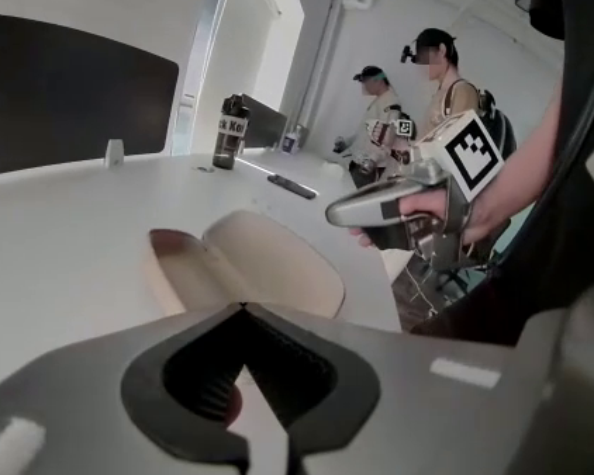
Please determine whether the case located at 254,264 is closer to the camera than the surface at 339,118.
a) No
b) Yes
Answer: b
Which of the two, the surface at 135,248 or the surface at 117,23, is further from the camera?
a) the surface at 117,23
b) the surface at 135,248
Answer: a
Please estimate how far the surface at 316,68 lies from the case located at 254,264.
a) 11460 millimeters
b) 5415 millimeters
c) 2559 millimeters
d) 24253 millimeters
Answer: c
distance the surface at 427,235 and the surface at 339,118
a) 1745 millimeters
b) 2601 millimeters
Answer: b
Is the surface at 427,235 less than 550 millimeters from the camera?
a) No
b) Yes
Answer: b
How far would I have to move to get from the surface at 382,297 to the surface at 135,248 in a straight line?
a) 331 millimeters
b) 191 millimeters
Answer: a
